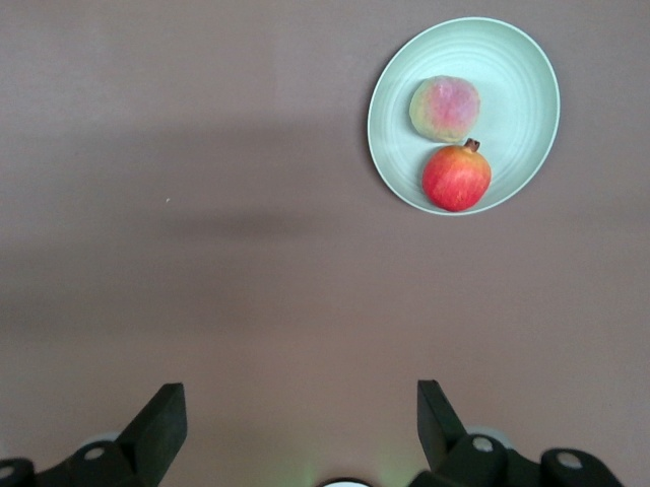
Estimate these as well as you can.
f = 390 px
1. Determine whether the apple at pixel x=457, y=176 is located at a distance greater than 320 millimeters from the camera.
yes
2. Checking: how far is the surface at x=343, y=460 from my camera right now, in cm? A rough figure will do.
68 centimeters
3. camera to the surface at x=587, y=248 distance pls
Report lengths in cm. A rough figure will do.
53 centimeters
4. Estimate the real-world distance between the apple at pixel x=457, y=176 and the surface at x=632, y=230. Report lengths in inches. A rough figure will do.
11 inches
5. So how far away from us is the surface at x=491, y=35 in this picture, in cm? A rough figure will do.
44 centimeters
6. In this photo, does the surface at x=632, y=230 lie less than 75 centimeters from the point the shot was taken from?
yes
